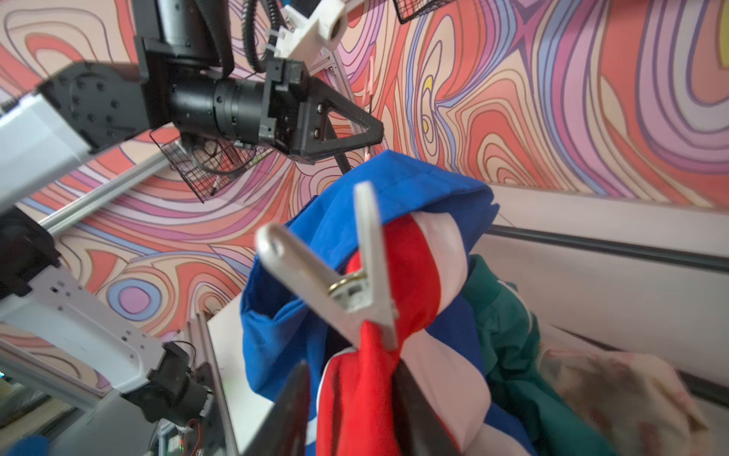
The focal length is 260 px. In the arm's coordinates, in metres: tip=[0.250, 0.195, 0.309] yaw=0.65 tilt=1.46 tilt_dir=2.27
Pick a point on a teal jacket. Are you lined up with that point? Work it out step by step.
Teal jacket: at (509, 335)
Where the gripper would land if it went straight down: (354, 373)
Offset right in the picture ≈ 0.095 m
Offset up in the picture ≈ 0.099 m
Picture right, in the arm's axes = (cos(yaw), sin(yaw)) = (cos(0.65), sin(0.65)) = (0.796, 0.605)
Picture up, in the arm's axes = (-sin(yaw), cos(yaw)) = (-0.605, 0.796)
Move = offset right * picture right + offset up * picture up = 0.095 * (0.796, 0.605) + 0.099 * (-0.605, 0.796) = (0.016, 0.136) m
New position = tip + move = (0.250, 0.195) + (0.016, 0.136) = (0.266, 0.331) m
Distance to move = sqrt(0.016^2 + 0.136^2) = 0.137 m
Lined up (within 0.02 m)? 0.137 >= 0.02, so no
